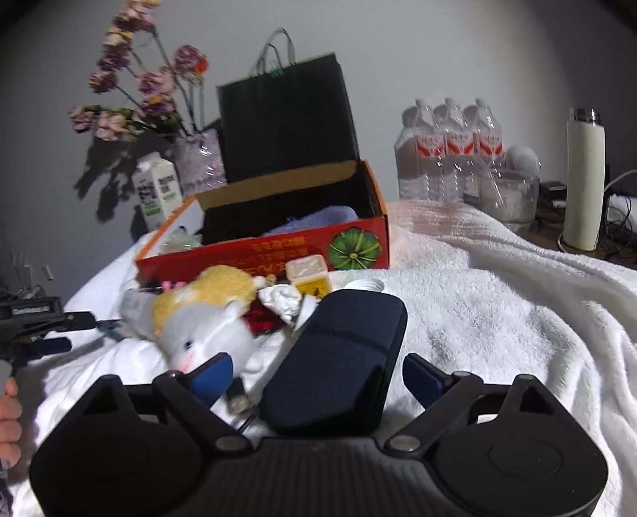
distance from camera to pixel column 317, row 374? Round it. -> About 16 cm
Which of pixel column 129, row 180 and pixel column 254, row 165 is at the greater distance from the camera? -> Pixel column 129, row 180
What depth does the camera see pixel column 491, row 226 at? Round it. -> About 27 cm
